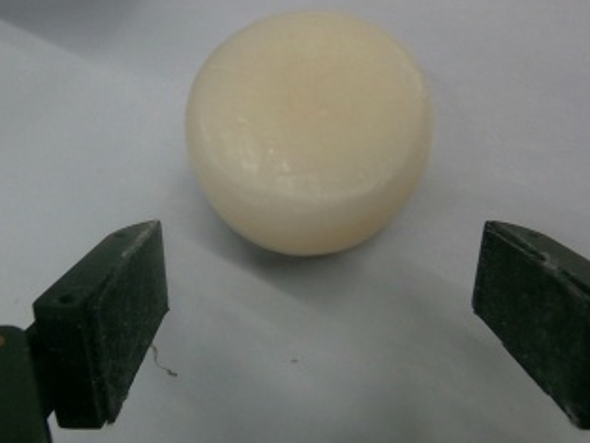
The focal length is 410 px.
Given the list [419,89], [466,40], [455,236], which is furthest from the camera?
[466,40]

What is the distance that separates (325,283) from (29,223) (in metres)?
0.100

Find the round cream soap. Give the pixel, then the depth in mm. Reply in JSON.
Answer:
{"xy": [310, 129], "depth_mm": 98}

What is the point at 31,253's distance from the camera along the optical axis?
5.14 inches

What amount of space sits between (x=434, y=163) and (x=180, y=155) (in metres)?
0.083

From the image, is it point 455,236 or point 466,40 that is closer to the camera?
point 455,236

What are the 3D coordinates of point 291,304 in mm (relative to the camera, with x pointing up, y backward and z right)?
(-24, -120, -1)

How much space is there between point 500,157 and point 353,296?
6.4cm

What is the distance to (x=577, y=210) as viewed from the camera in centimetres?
12.3

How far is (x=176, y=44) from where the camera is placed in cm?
15.3

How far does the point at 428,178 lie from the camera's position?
0.129 meters

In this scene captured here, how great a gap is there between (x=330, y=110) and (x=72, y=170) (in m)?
0.095

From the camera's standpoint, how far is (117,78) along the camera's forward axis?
15.0 centimetres

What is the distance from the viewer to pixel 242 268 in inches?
4.88

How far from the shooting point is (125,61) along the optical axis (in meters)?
0.152

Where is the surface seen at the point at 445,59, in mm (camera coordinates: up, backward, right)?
(56, -142, 52)

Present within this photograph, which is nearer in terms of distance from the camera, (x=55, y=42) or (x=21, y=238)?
(x=21, y=238)

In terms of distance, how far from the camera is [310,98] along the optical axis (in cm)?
10.0
